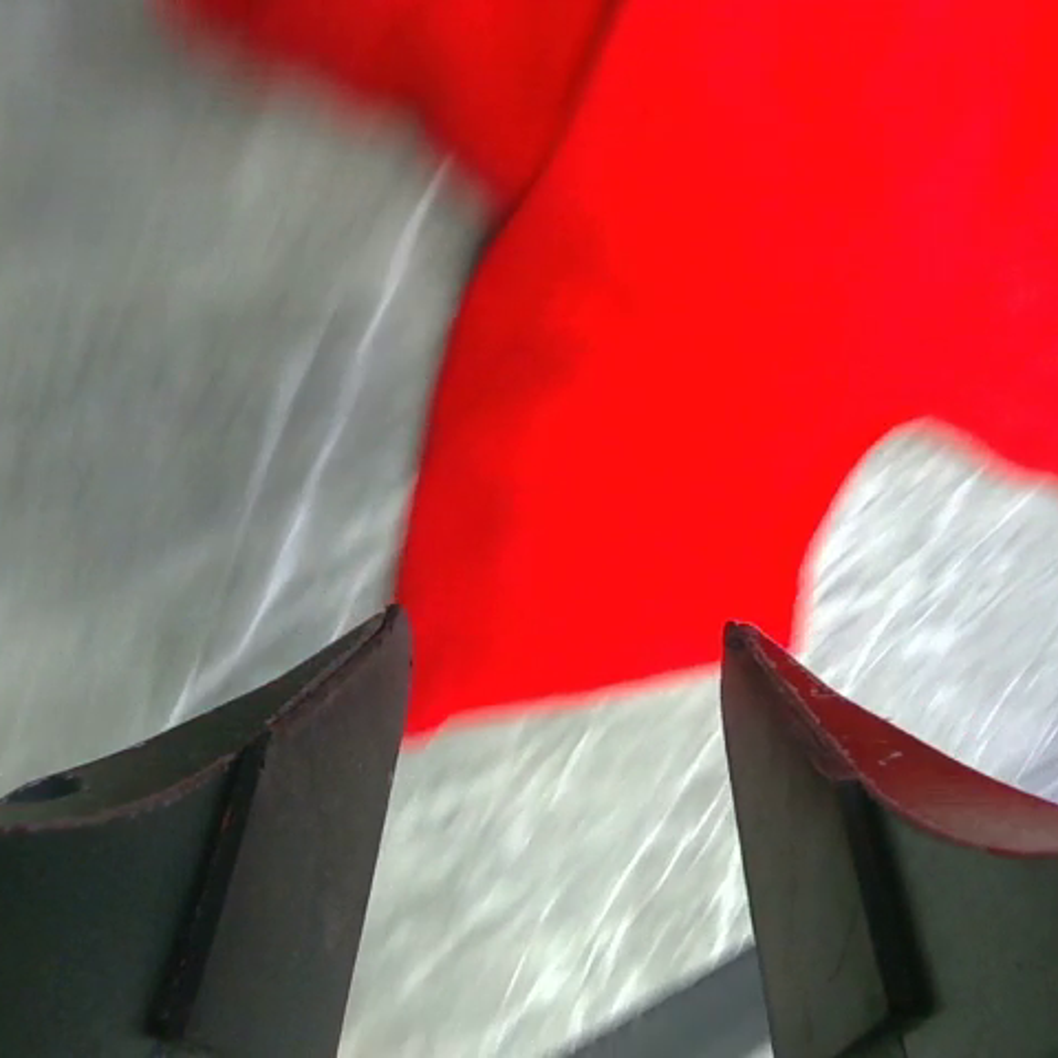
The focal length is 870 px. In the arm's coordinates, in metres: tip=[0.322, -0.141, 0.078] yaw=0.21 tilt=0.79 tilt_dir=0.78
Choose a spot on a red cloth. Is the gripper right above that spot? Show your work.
Red cloth: pixel (810, 225)
Spot straight below the gripper: (383, 503)
Error right in the picture: about 0.121 m
Error up in the picture: about 0.051 m
Picture right, in the arm's axes = (cos(yaw), sin(yaw)) = (cos(0.21), sin(0.21)) = (0.978, 0.208)
Picture up, in the arm's axes = (-sin(yaw), cos(yaw)) = (-0.208, 0.978)
Move = error right * picture right + error up * picture up = 0.121 * (0.978, 0.208) + 0.051 * (-0.208, 0.978) = (0.108, 0.075) m
New position = tip + move = (0.322, -0.141) + (0.108, 0.075) = (0.430, -0.066) m
Length of the move = sqrt(0.108^2 + 0.075^2) = 0.131 m
Lined up (within 0.02 m)? 0.131 >= 0.02, so no
